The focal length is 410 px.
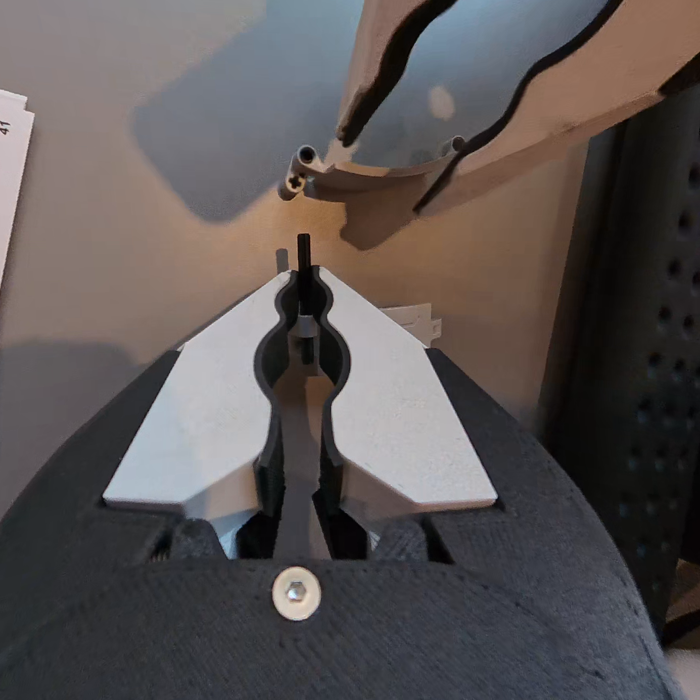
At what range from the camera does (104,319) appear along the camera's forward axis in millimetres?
133

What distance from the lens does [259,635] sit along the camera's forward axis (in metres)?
0.050

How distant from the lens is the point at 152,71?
0.125m

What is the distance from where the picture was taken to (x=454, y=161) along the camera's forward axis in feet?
0.380

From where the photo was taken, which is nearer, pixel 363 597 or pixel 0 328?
pixel 363 597

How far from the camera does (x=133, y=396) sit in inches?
3.17

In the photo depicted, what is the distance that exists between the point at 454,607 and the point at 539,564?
1.6 cm

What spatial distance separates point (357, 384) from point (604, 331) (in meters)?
0.163

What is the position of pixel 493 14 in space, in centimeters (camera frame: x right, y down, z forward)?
(6.3, -15.1, 17.4)

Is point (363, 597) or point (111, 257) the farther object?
point (111, 257)

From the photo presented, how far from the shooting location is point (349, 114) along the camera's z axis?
4.66 inches

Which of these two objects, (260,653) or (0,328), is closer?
(260,653)

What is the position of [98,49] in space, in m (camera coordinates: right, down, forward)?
(-0.084, -0.101, 0.118)

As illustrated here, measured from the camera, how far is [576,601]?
0.060 m

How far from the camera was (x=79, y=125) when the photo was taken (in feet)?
0.393

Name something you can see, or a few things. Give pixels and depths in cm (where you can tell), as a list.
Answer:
- small grey bush (306, 330)
- thin black axle (303, 250): 13.9 cm
- curved grey panel (380, 174): 14.1 cm

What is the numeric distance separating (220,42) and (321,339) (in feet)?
0.389

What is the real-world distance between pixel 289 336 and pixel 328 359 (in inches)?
2.31
